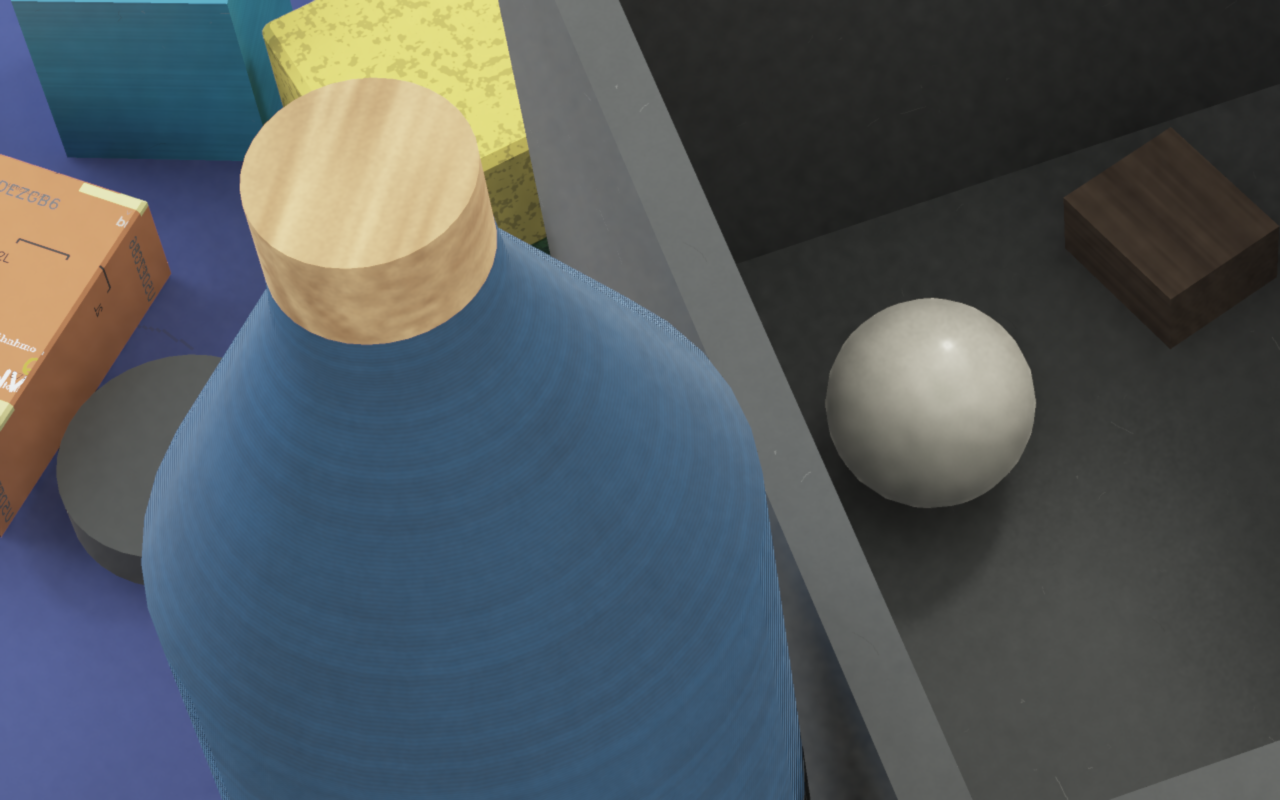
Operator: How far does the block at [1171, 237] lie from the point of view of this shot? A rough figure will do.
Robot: ~33 inches
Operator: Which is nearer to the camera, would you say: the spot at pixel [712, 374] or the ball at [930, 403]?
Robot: the spot at pixel [712, 374]
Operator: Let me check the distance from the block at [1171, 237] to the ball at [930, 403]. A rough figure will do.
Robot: ~3 inches
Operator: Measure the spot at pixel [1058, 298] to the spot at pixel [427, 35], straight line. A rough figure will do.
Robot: ~6 inches
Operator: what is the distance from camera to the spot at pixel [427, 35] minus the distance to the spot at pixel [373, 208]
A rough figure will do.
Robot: ~15 inches
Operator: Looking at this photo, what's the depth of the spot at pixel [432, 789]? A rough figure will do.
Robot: ~21 inches
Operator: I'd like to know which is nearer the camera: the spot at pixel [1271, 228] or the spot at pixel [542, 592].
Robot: the spot at pixel [542, 592]
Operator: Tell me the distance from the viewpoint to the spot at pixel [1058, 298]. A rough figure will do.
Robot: ~33 inches
